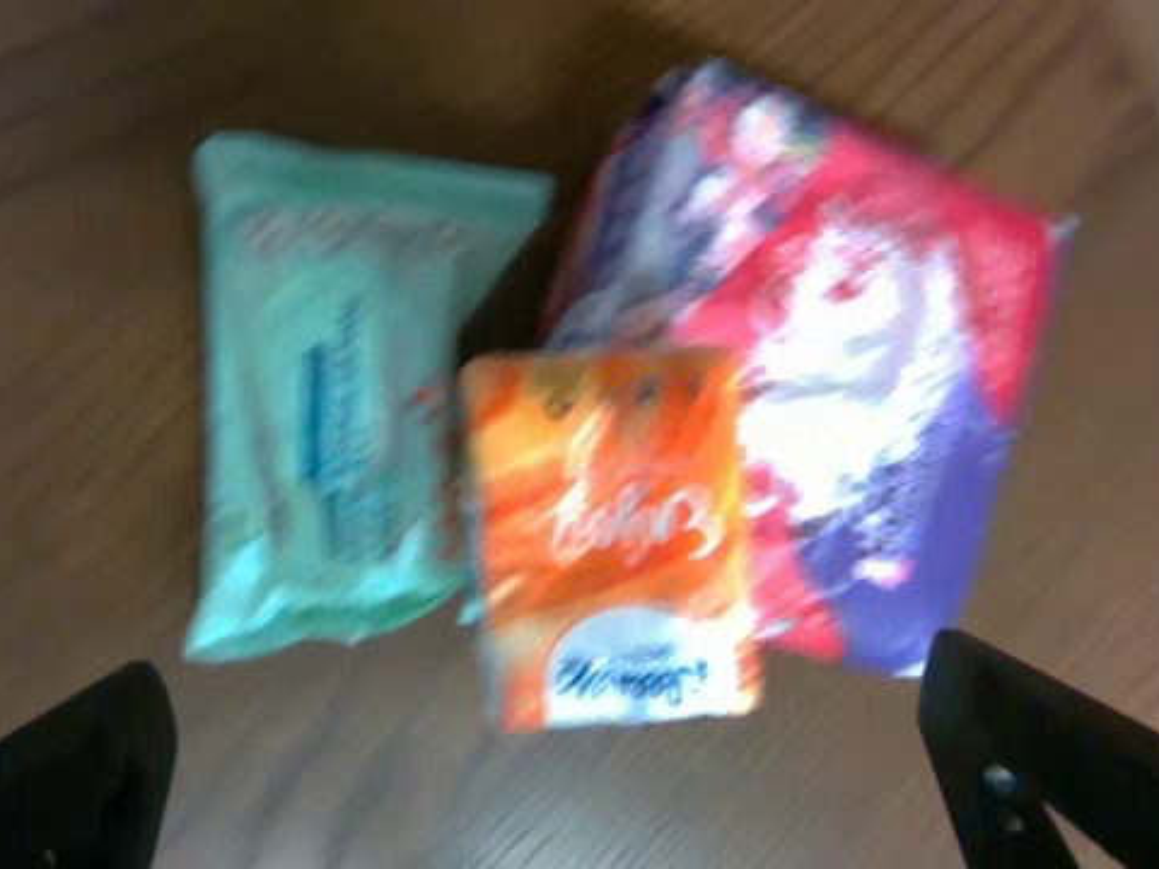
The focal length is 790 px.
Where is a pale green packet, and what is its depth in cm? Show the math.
Location: (365, 242)
Opposite edges: (364, 636), (372, 153)
Apparent span = sqrt((372 - 364)**2 + (636 - 153)**2) = 483 px
Real span ~ 11.8 cm
Distance = focal length * real span / apparent span = 790 * 11.8 / 483 = 19.3 cm
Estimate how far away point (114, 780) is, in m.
0.085
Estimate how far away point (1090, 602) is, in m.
0.286
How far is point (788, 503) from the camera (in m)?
0.184
